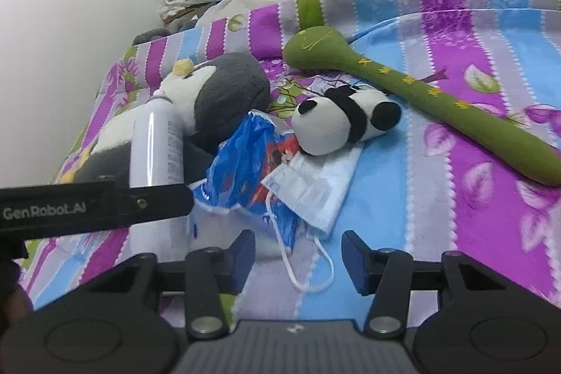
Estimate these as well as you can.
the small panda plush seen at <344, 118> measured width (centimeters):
6
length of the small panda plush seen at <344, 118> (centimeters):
10
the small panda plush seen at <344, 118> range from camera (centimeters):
29
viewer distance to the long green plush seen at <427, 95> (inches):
11
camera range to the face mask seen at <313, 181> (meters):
0.28
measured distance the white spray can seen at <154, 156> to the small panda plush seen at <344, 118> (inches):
8
